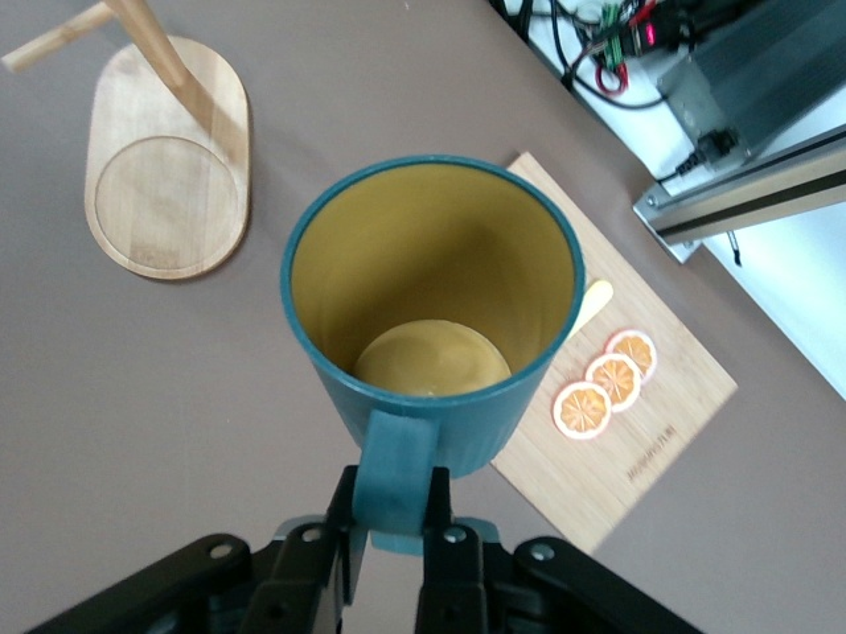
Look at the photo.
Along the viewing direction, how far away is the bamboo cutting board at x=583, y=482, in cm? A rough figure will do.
about 50 cm

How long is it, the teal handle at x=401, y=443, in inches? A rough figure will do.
about 1 in

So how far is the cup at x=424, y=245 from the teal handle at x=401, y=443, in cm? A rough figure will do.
about 8 cm

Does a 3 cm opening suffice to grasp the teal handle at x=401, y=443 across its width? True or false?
true

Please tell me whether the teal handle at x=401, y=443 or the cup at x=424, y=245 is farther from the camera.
the cup

